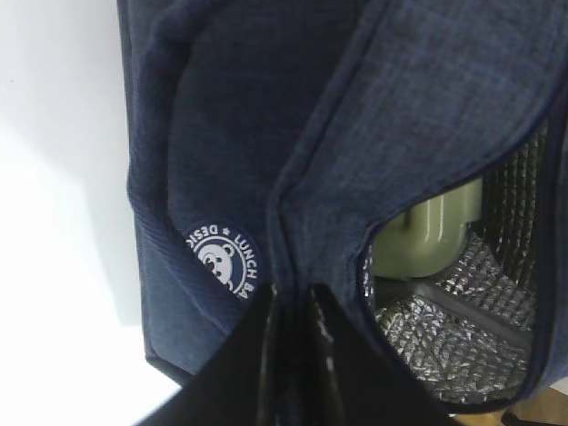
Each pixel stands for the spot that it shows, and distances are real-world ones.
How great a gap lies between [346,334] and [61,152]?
14.7 centimetres

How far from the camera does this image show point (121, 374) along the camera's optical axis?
0.700 feet

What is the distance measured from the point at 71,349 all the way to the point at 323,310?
0.150m

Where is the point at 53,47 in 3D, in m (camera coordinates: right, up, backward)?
(-0.089, 0.064, -0.173)

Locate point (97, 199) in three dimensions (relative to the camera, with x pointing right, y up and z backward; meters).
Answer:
(-0.080, 0.006, -0.192)

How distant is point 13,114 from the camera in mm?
173

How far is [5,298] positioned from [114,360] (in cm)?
5.4

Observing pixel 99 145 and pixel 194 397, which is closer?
pixel 194 397

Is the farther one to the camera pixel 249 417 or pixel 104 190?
pixel 104 190

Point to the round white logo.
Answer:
[222,260]

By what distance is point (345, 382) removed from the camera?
0.074 m

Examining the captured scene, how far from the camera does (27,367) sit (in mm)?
197

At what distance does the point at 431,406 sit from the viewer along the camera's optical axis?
68mm

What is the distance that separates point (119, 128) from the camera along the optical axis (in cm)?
18.9

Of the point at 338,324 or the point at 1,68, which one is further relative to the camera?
the point at 1,68

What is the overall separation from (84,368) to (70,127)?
0.108 metres

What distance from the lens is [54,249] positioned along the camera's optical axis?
7.49 inches

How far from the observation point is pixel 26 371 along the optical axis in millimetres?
197
